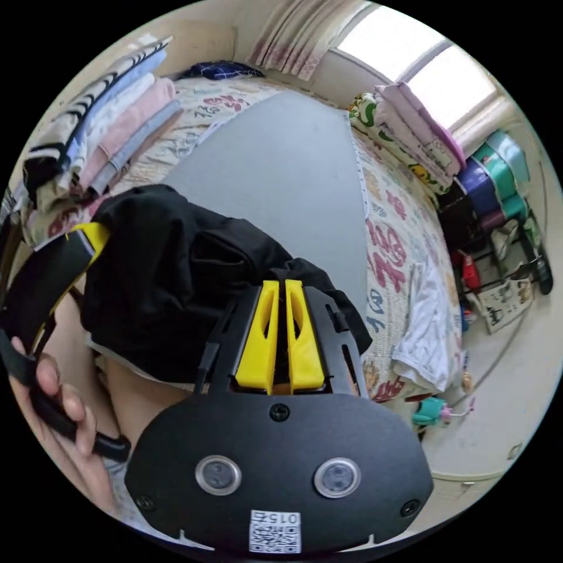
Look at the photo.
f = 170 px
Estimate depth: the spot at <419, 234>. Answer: ~64.1 centimetres
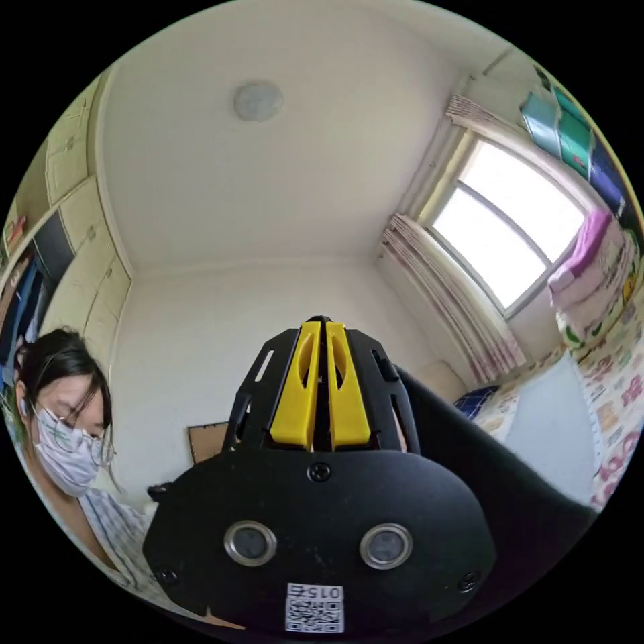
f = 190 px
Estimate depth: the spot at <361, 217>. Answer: ~234.9 centimetres
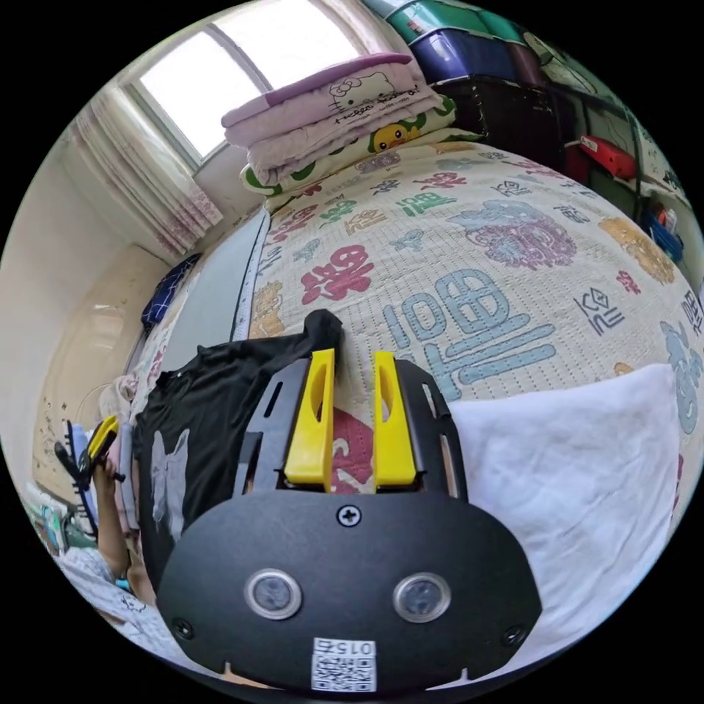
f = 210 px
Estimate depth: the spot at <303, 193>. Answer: ~76.7 centimetres
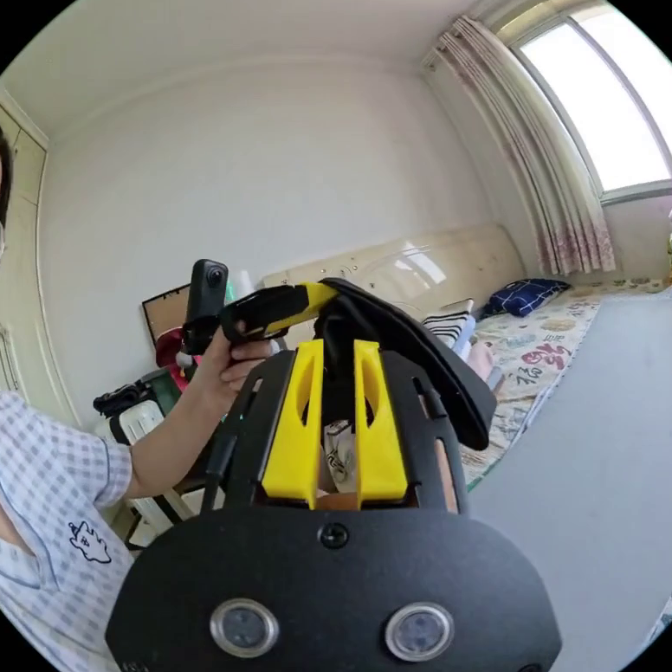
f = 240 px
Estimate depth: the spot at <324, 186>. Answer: ~147.2 centimetres
